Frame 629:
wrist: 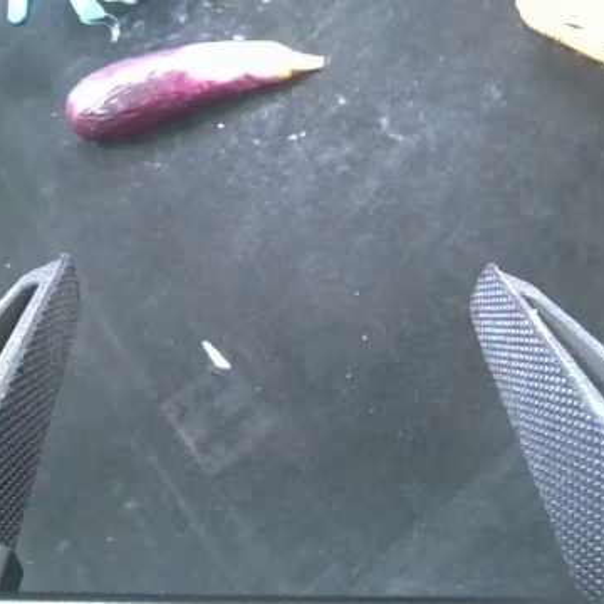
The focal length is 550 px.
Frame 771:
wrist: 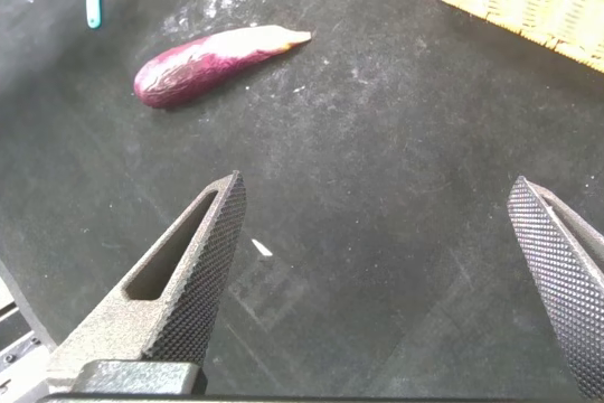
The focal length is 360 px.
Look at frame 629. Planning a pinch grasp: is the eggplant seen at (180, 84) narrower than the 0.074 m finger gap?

Yes

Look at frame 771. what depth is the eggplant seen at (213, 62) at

Approximately 0.332 m

